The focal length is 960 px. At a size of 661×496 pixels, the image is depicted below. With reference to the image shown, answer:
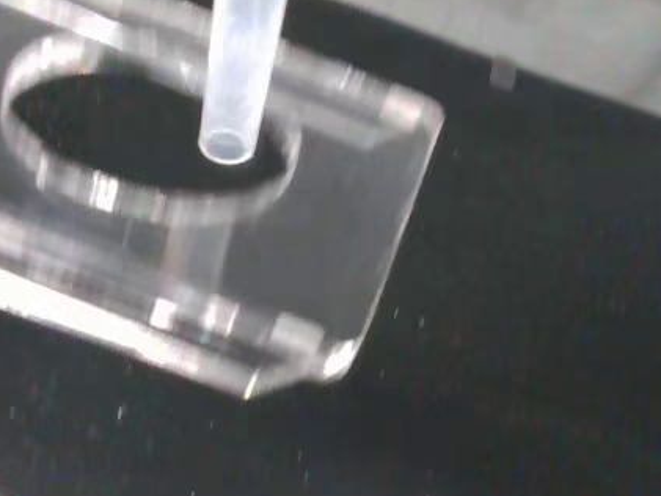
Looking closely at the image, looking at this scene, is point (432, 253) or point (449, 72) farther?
point (449, 72)

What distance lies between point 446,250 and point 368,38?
8.82 inches

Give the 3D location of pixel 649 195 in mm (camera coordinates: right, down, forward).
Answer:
(194, -32, 581)

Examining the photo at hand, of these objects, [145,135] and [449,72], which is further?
[449,72]

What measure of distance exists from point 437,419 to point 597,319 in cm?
12.5

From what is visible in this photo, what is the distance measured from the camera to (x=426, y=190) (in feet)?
1.707

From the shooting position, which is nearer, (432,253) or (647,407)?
(647,407)

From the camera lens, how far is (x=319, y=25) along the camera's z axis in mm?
647

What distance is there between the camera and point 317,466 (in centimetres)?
35.0

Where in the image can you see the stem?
[247, 27]

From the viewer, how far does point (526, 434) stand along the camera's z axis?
39.1 cm

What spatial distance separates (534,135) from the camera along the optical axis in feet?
1.983

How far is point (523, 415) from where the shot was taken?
0.399 metres

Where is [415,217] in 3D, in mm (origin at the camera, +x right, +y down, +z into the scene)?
(44, -16, 497)

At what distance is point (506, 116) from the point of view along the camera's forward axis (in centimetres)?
61.3

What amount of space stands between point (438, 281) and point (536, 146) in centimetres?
17.4

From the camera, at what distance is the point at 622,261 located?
0.514 meters

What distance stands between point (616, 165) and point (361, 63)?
17.4 centimetres
